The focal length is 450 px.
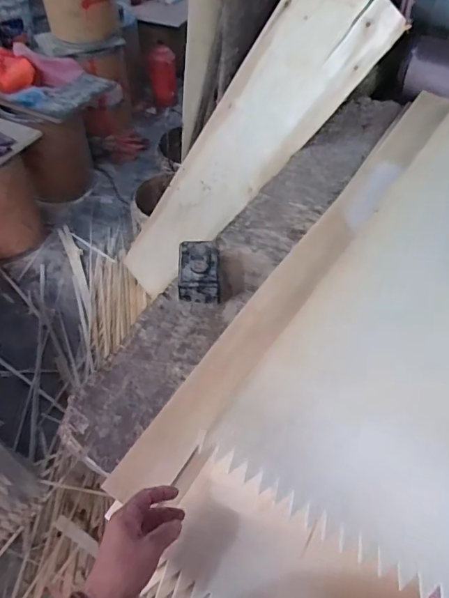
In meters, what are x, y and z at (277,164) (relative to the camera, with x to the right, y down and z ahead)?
(0.150, -0.379, 1.251)

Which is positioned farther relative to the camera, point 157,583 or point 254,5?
point 254,5

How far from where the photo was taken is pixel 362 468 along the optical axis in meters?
0.512

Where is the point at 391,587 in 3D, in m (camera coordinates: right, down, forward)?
(0.162, 0.280, 0.433)

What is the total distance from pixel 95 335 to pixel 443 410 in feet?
4.452

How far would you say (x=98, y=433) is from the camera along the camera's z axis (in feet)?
2.129

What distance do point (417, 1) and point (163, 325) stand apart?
1.064m

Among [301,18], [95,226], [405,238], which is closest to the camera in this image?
[405,238]

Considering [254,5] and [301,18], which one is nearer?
[301,18]

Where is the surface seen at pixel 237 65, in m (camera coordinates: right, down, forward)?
(0.035, -0.634, 1.207)

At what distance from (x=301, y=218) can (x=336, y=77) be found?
35.2 cm

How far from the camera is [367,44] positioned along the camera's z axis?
0.954 metres

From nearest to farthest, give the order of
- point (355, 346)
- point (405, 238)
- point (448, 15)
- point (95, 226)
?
point (355, 346)
point (405, 238)
point (448, 15)
point (95, 226)

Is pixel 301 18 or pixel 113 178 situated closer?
pixel 301 18

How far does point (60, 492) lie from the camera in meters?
1.315

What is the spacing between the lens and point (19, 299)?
187.8 centimetres

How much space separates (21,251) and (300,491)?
196.0 cm

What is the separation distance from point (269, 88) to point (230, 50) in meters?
0.142

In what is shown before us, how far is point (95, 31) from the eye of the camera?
7.538 ft

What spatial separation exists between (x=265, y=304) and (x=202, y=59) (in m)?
0.876

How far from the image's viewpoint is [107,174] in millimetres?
2332

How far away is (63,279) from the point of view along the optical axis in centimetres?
191.9

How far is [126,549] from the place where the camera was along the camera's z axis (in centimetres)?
40.7
